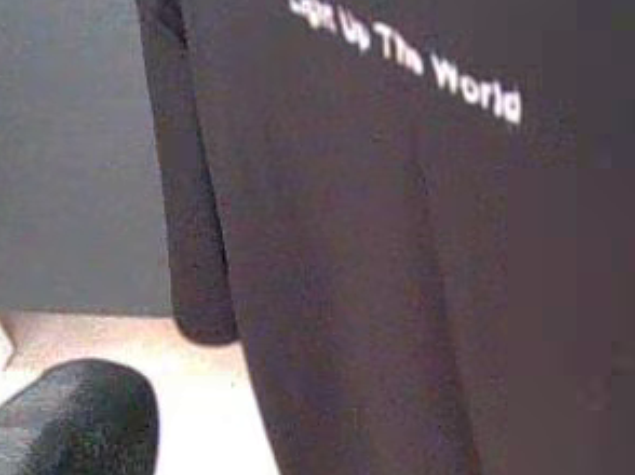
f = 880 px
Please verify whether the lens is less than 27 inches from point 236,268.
yep
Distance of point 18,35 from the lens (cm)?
58.5 centimeters
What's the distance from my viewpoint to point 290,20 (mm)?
328 millimeters
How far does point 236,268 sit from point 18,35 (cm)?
24.2 centimeters
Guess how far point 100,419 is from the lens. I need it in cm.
8.6 centimeters
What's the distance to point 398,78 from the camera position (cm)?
29.5 centimeters
